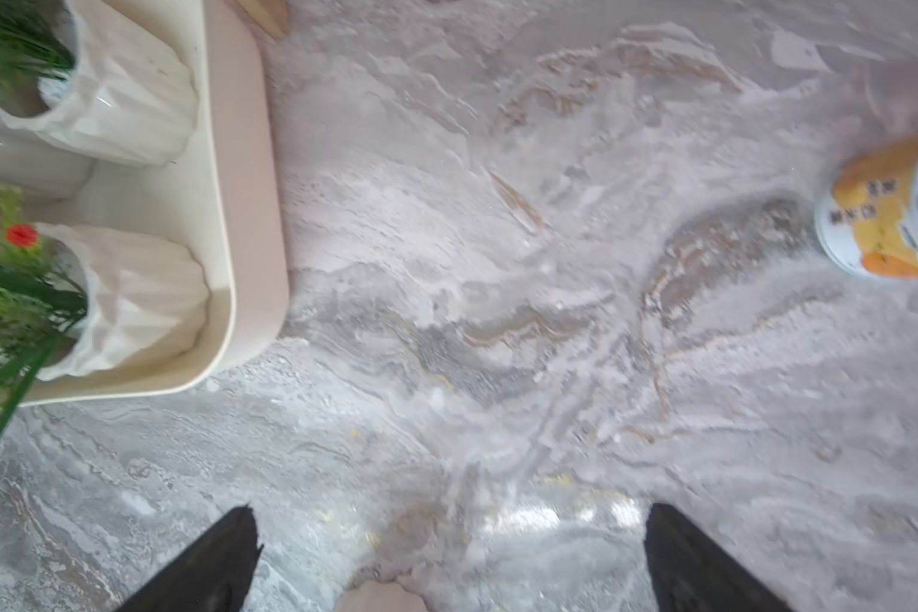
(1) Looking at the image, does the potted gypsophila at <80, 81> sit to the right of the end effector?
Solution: No
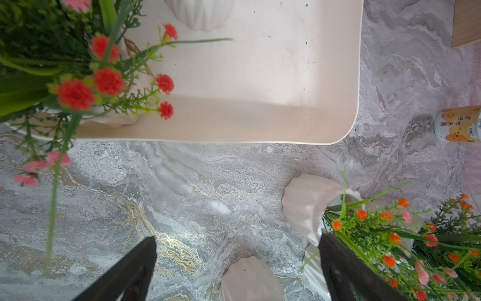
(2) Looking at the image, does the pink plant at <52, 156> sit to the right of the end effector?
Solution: No
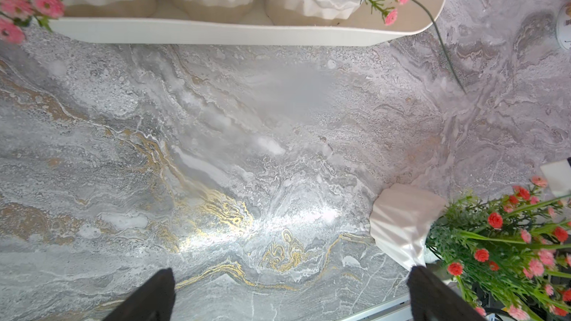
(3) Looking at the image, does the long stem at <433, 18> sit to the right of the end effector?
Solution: Yes
